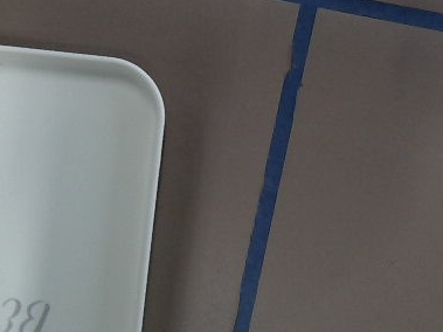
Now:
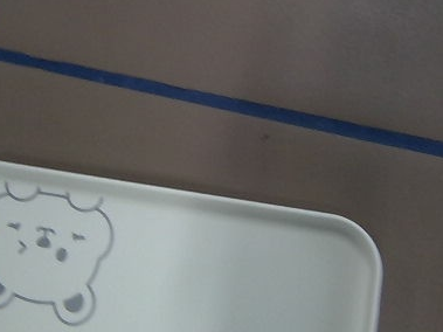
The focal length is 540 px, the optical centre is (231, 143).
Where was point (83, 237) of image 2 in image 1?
out of view
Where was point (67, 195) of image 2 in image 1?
out of view
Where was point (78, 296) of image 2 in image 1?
out of view
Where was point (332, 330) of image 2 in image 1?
[119, 183]
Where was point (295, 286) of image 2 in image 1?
[78, 140]
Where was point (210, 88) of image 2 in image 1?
out of view
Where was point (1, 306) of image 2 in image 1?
out of view
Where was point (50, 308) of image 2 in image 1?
out of view
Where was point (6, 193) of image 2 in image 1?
out of view
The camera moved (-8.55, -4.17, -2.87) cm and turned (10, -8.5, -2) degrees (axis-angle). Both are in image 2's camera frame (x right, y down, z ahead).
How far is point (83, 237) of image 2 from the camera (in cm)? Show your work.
Match in image 1: out of view, so can't triangulate
Estimated depth ≈ 38.7 cm
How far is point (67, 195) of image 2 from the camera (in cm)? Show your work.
Match in image 1: out of view, so can't triangulate
Estimated depth ≈ 39.4 cm
